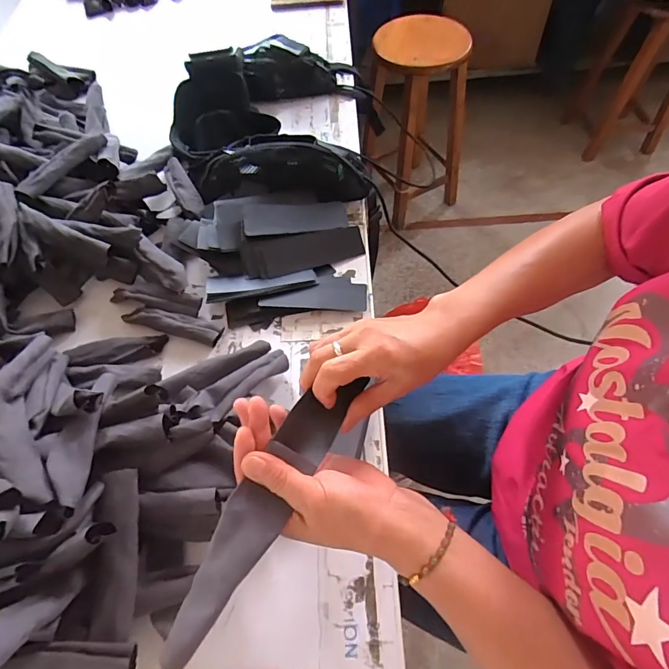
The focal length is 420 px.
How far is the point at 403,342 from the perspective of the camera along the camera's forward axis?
338 mm

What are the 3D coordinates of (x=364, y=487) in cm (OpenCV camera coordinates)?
(2.3, 11.5, 33.0)

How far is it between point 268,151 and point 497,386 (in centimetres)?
48.2

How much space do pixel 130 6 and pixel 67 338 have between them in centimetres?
96.9

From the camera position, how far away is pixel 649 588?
0.23m

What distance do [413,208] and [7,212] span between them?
1392 mm

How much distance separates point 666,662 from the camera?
217mm

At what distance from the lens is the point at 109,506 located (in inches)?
16.41

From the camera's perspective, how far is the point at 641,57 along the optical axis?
133.6 cm

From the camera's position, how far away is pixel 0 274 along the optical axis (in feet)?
1.98

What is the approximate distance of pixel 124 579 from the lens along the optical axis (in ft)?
1.35

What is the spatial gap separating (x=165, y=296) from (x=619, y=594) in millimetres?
563

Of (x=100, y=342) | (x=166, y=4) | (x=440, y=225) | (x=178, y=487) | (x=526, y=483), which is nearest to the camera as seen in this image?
(x=526, y=483)

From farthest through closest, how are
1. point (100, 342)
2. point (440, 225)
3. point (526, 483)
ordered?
point (440, 225) → point (100, 342) → point (526, 483)

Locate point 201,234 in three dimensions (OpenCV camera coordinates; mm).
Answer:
(-194, -149, 614)

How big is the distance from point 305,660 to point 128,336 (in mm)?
430

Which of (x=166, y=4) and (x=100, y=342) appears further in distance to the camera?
(x=166, y=4)

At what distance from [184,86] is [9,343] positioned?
1.692ft

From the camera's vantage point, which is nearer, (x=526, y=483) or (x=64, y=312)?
(x=526, y=483)

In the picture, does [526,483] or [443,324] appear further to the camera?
[526,483]

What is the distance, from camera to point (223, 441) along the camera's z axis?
18.64 inches

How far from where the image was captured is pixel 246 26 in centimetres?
106.7

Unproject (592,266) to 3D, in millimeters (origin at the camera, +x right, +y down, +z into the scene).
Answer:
(261, -70, 414)
